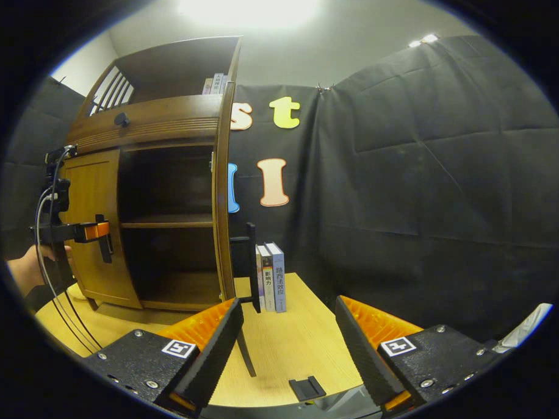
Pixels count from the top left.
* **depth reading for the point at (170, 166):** 57.2 centimeters
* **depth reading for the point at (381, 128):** 77.2 centimeters
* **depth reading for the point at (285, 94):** 108.5 centimeters
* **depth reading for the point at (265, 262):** 58.8 centimeters
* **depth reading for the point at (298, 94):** 110.7 centimeters
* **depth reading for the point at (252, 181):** 108.9 centimeters
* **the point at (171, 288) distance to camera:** 54.9 centimeters
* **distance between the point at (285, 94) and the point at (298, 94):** 9.2 centimeters
